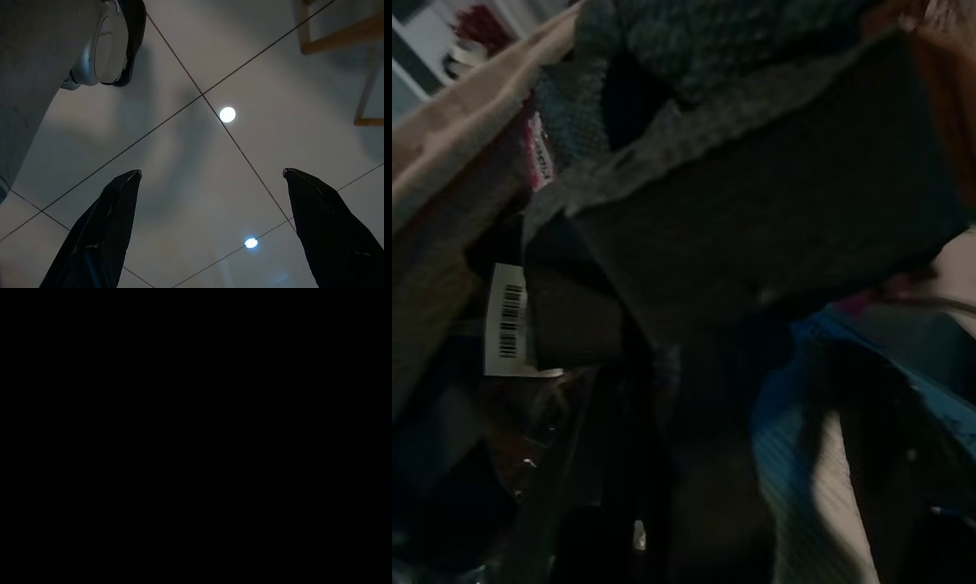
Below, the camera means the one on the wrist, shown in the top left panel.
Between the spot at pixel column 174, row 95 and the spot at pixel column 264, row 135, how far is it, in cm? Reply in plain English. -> The vector from the spot at pixel column 264, row 135 to the spot at pixel column 174, row 95 has a length of 27.3 centimetres.
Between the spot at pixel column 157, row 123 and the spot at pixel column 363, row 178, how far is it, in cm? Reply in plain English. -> The vector from the spot at pixel column 363, row 178 to the spot at pixel column 157, row 123 has a length of 68.6 centimetres.
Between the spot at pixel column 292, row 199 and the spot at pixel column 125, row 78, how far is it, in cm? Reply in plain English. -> The vector from the spot at pixel column 125, row 78 to the spot at pixel column 292, row 199 has a length of 51.9 centimetres.
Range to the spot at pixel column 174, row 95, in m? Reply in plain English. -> The spot at pixel column 174, row 95 lies at roughly 0.595 metres from the camera.
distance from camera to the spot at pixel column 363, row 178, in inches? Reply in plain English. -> The depth of the spot at pixel column 363, row 178 is 30.9 inches.
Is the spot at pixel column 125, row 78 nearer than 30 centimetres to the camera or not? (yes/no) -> no
